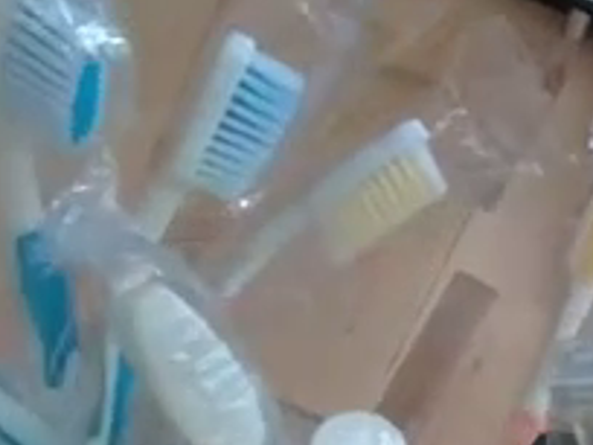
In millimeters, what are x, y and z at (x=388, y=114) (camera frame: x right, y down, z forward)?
(44, -50, 450)

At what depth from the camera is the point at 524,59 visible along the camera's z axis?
1.619 feet

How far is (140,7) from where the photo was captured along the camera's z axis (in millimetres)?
482

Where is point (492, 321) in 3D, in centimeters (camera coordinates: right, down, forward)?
(7.8, 3.9, 36.7)

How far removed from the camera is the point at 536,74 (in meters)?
0.486

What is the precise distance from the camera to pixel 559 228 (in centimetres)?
40.8

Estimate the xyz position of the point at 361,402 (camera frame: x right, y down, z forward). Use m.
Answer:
(0.024, 0.064, 0.337)

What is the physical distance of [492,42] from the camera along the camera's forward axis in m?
0.500

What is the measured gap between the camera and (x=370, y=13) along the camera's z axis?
50.5 cm

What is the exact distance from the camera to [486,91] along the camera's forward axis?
1.543 feet

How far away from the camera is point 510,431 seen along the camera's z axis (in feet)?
1.088

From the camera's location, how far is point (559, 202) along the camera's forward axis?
41.9cm
